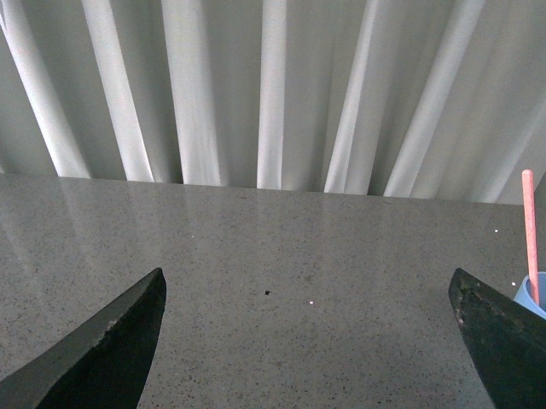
In the pointing direction, the distance still to close between the jaws and the blue cup near (525, 294) is 166 millimetres.
To grasp the blue cup near (525, 294), the jaws have to slide right.
Seen from the hand camera, aiming at the blue cup near (525, 294) calls for a shift down.
